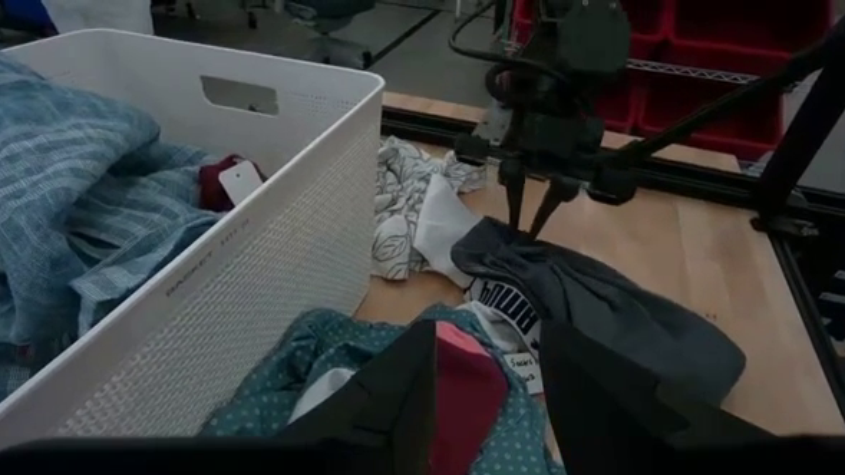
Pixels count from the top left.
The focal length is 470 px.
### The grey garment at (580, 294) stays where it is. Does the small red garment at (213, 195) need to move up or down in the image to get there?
Down.

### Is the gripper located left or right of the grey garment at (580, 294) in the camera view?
Left.

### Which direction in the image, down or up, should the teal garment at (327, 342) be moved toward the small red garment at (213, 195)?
Up.

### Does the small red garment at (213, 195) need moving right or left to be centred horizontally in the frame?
Right.

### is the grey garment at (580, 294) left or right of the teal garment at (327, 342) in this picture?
Right.

